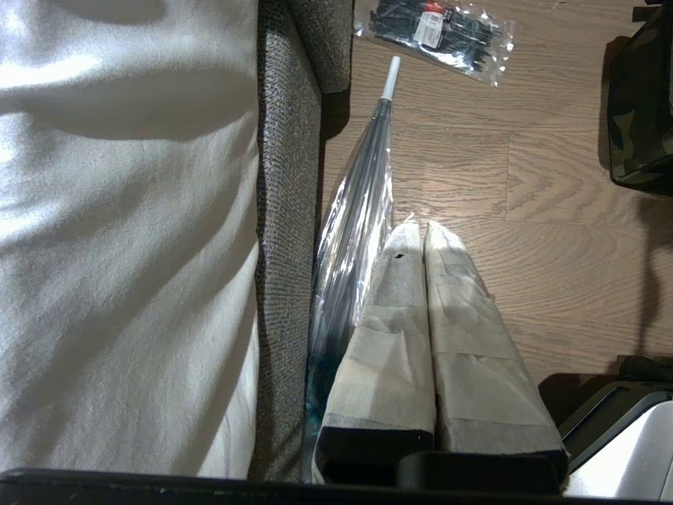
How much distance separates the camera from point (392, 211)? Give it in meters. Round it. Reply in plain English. Measured from the camera, point (392, 211) is 0.66 meters away.
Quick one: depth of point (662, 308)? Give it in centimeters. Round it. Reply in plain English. Point (662, 308) sits 61 centimeters from the camera.
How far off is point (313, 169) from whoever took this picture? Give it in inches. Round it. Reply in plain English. In this image, the depth of point (313, 169) is roughly 21 inches.
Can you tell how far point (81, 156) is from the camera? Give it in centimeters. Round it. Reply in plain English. Looking through the camera, point (81, 156) is about 16 centimeters away.
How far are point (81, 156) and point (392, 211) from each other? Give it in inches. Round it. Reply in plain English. Between point (81, 156) and point (392, 211), the distance is 21 inches.
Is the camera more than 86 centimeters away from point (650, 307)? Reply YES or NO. NO
